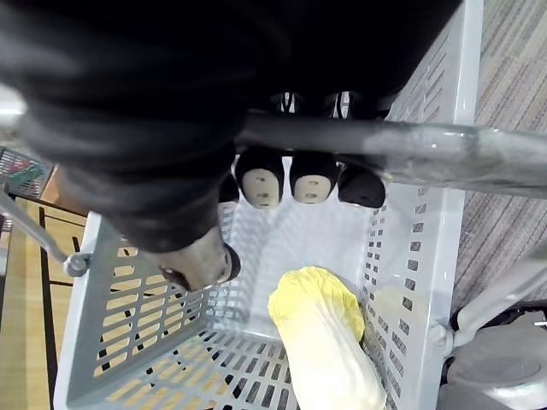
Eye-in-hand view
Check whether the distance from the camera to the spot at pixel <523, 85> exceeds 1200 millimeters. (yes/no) No.
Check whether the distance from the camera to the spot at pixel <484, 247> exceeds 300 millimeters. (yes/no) Yes.
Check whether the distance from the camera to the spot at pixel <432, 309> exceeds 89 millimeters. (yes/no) Yes.
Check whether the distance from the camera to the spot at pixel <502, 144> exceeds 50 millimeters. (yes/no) Yes.
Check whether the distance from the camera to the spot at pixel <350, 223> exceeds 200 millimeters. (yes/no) Yes.
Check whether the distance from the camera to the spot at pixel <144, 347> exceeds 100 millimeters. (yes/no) Yes.
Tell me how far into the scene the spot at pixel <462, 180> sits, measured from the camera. ~80 millimeters.
